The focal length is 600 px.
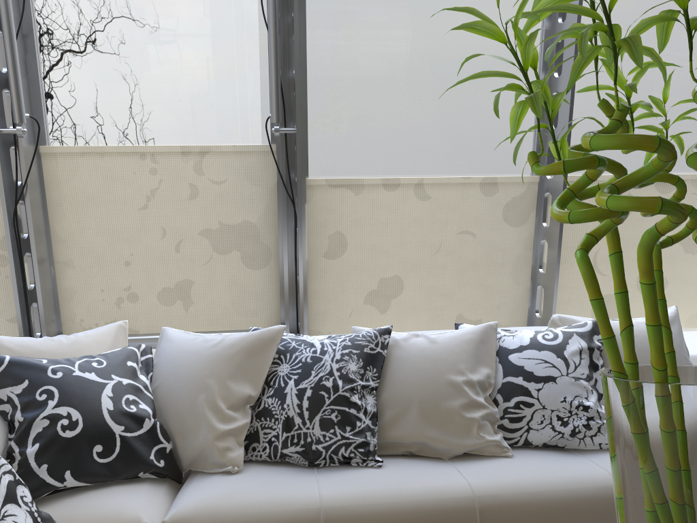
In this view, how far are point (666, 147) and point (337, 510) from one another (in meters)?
1.39

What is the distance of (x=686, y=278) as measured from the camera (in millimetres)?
4011

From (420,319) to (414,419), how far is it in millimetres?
1762

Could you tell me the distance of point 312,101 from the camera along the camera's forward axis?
3514 millimetres

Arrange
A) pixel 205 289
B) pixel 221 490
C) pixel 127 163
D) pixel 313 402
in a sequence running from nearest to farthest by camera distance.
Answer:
pixel 221 490
pixel 313 402
pixel 127 163
pixel 205 289

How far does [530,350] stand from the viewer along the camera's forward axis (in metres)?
2.29

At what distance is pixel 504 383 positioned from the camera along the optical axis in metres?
2.25

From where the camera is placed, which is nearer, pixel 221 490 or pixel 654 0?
pixel 221 490

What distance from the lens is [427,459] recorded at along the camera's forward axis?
2102 millimetres

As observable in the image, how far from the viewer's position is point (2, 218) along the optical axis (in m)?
3.40

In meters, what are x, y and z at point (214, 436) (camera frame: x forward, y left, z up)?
(2.00, 0.44, -0.58)

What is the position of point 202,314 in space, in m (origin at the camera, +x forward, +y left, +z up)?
(3.68, 0.89, -0.33)

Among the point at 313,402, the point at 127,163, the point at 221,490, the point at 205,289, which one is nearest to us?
the point at 221,490

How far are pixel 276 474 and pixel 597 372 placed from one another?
127 centimetres

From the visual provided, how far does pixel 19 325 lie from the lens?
3309 millimetres

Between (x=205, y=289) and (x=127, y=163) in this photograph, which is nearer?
(x=127, y=163)

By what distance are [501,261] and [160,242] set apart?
209 cm

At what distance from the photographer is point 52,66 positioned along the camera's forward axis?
3305 millimetres

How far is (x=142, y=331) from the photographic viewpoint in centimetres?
366

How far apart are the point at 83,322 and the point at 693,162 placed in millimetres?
3486

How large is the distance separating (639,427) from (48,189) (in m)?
3.36

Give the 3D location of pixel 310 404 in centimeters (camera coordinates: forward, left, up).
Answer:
(208, 13, -49)

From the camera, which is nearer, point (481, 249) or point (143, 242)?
point (143, 242)
